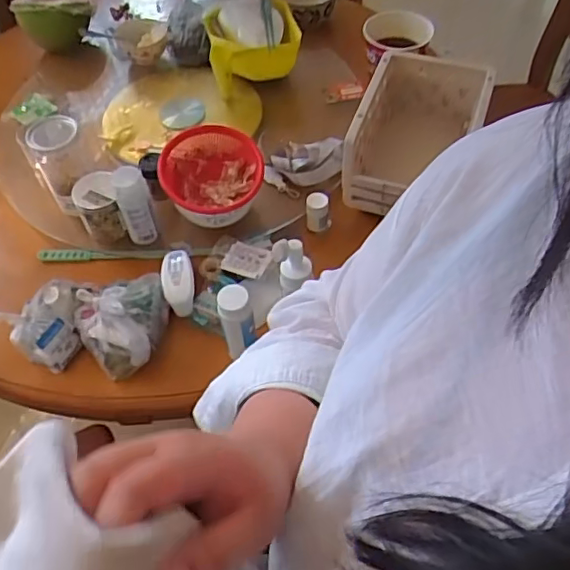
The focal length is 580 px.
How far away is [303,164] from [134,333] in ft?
1.400

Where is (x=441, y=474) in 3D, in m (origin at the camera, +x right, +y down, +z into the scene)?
(0.077, 0.093, 0.286)

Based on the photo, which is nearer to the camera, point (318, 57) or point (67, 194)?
point (67, 194)

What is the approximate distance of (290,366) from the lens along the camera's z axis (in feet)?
1.413

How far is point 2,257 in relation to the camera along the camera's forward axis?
1.025 meters

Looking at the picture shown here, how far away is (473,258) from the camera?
0.302 meters

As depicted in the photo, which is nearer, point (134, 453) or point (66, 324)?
point (134, 453)

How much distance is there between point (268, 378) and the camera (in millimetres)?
427

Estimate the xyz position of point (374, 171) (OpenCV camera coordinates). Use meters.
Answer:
(0.162, -0.205, 1.053)

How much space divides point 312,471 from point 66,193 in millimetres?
855

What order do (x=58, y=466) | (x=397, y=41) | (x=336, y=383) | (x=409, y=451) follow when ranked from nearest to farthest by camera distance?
(x=58, y=466) → (x=409, y=451) → (x=336, y=383) → (x=397, y=41)

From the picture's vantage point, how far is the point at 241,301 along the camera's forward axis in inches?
30.97

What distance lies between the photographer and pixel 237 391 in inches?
17.17

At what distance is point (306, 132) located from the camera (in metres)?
1.230

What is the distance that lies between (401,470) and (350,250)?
0.764m

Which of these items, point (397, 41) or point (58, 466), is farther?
point (397, 41)

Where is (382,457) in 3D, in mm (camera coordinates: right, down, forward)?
(51, 91, 307)

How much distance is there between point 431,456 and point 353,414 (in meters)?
0.051

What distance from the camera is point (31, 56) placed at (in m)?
1.393

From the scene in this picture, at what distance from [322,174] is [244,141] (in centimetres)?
15.5

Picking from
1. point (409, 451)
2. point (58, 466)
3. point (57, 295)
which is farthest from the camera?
point (57, 295)

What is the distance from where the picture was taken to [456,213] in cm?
32.0

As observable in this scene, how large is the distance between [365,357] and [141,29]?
1.181 metres
